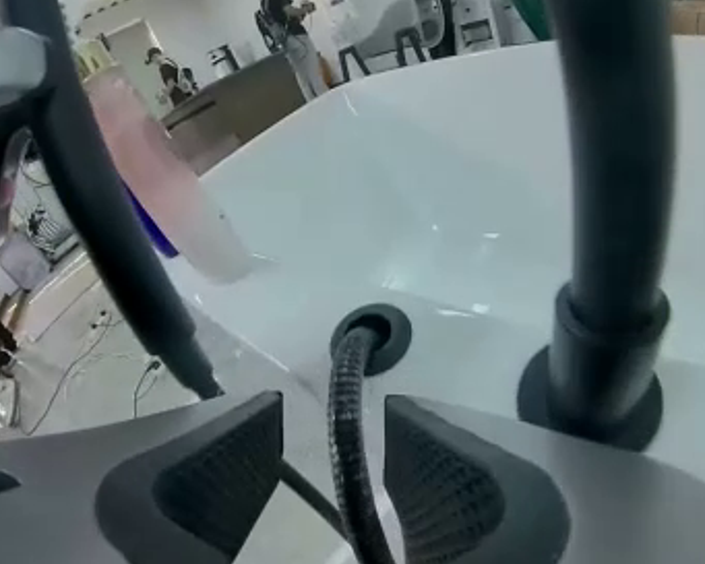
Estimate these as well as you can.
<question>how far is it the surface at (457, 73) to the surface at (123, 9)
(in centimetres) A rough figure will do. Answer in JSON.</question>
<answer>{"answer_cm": 659}</answer>
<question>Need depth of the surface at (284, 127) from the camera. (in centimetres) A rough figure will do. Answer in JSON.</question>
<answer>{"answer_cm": 72}</answer>
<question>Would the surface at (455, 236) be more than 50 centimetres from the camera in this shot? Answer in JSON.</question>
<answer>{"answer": true}</answer>
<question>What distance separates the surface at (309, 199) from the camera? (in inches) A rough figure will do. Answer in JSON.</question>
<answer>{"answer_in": 30}</answer>
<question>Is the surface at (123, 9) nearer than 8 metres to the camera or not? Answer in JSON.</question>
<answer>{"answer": true}</answer>
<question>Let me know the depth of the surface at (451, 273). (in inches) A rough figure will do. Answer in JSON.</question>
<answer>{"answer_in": 32}</answer>
